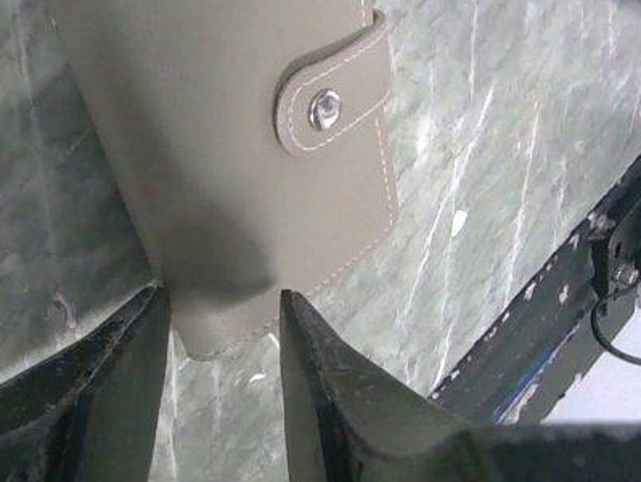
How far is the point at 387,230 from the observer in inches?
7.44

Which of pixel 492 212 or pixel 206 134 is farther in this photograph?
pixel 492 212

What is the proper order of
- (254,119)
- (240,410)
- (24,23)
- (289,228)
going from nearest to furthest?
(24,23) → (254,119) → (289,228) → (240,410)

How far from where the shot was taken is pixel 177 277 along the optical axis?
144mm

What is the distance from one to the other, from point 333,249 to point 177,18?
0.079 metres

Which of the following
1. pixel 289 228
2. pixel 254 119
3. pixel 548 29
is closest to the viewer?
pixel 254 119

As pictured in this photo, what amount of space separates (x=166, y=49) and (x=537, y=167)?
0.672 ft

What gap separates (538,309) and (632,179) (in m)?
0.096

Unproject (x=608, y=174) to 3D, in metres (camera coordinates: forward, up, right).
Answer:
(0.341, 0.035, 0.147)

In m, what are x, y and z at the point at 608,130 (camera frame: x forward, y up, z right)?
(0.322, 0.054, 0.139)

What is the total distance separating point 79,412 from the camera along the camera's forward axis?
7.4cm

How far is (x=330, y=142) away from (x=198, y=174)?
3.7 centimetres

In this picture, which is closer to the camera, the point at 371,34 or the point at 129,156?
the point at 129,156

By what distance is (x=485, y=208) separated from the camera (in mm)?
263

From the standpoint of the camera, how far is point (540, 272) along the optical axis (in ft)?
1.058

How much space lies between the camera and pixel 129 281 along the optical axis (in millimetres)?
152

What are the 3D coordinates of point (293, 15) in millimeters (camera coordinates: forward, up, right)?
(135, 49, -6)

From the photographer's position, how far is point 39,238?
0.431 feet

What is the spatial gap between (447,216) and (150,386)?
0.153m

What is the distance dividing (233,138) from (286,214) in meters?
0.028

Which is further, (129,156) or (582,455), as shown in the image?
(129,156)

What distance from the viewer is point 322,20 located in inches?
5.54

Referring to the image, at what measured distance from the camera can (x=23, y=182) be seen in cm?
12.5
